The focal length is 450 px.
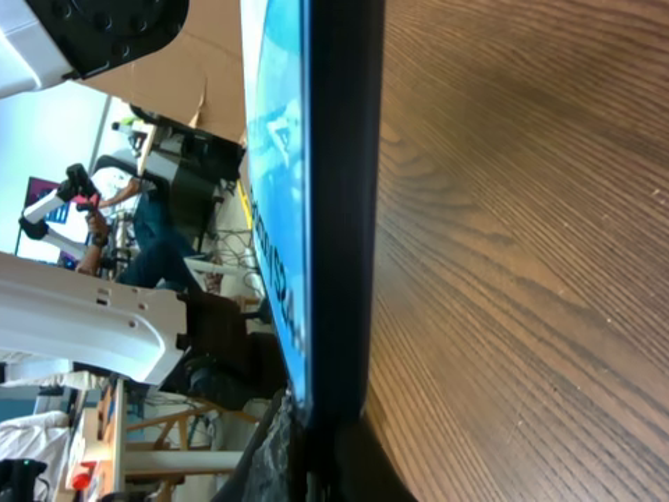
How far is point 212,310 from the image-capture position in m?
0.399

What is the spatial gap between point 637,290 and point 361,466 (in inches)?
9.33

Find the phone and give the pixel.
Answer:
(340, 209)

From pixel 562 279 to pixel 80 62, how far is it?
0.281 meters

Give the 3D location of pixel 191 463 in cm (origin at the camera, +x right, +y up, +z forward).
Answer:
(-66.0, -98.2, 207.4)

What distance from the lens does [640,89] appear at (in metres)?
0.262

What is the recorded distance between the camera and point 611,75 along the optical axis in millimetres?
278

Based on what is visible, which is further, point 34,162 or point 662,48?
point 34,162

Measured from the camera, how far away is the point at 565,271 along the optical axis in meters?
0.276

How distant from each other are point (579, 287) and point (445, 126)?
0.190 metres

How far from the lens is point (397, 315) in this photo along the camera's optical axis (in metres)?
0.393

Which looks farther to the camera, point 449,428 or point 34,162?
point 34,162

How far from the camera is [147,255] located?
1.973 meters

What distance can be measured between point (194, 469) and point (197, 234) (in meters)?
2.040

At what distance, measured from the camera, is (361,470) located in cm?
6.1

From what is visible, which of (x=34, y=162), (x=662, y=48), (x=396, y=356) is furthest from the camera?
(x=34, y=162)

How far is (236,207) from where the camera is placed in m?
3.345

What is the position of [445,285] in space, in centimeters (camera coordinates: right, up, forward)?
(8.7, -2.7, 35.6)
